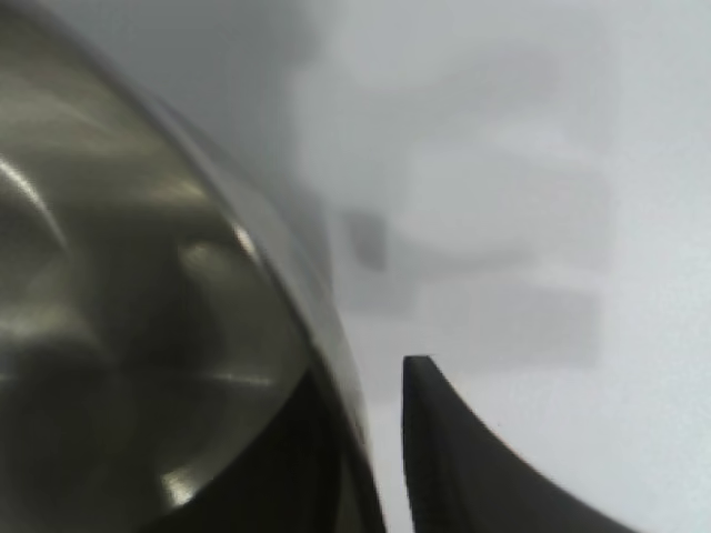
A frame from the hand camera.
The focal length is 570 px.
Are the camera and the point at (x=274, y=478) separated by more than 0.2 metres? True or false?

false

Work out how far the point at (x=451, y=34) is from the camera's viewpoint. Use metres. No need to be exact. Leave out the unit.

0.13

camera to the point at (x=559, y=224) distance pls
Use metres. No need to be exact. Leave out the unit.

0.13

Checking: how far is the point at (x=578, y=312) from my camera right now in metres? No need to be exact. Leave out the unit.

0.13

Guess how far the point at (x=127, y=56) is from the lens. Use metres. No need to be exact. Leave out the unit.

0.15

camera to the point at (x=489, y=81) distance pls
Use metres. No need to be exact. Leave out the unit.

0.13

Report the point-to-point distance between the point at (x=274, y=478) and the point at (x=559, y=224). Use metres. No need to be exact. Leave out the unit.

0.09

